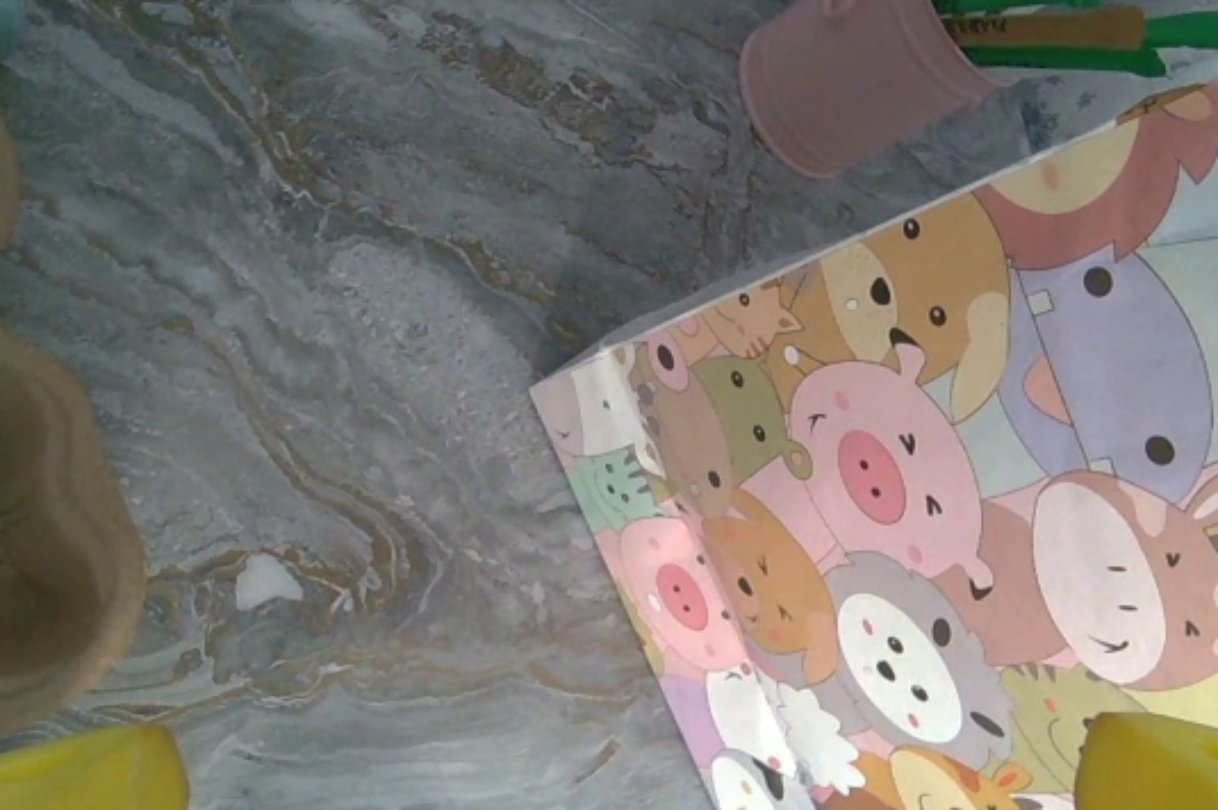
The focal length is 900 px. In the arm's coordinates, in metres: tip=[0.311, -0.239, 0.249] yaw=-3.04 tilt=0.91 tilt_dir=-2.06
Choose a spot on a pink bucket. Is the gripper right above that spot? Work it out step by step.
Pink bucket: at (857, 67)
Going straight down, the gripper lands at: (189, 711)
Gap right in the picture: about 0.249 m
Gap up in the picture: about 0.294 m
Picture right, in the arm's axes = (cos(yaw), sin(yaw)) = (cos(-3.04), sin(-3.04)) = (-0.995, -0.101)
Picture up, in the arm's axes = (-sin(yaw), cos(yaw)) = (0.101, -0.995)
Move = gap right * picture right + gap up * picture up = 0.249 * (-0.995, -0.101) + 0.294 * (0.101, -0.995) = (-0.218, -0.318) m
New position = tip + move = (0.311, -0.239) + (-0.218, -0.318) = (0.093, -0.557) m
Length of the move = sqrt((-0.218)^2 + (-0.318)^2) = 0.386 m
Lined up (within 0.02 m)? 0.386 >= 0.02, so no
